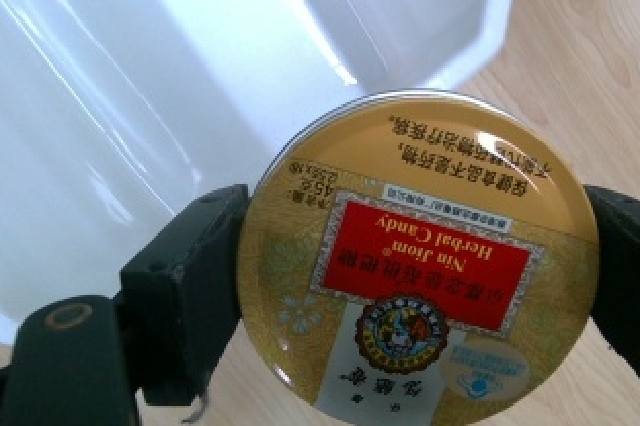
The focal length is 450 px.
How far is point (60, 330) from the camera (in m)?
0.060
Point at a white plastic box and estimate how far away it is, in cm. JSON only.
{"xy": [144, 60], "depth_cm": 23.4}
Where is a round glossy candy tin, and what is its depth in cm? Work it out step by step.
Position in the image: (419, 257)
Edge pixels: (238, 262), (595, 262)
Apparent size = 595 - 238 = 357 px
Physical size ≈ 6.7 cm
Depth = focal length · physical size / apparent size = 450 · 6.7 / 357 = 8.4 cm
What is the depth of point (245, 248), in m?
0.082
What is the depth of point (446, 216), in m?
0.081
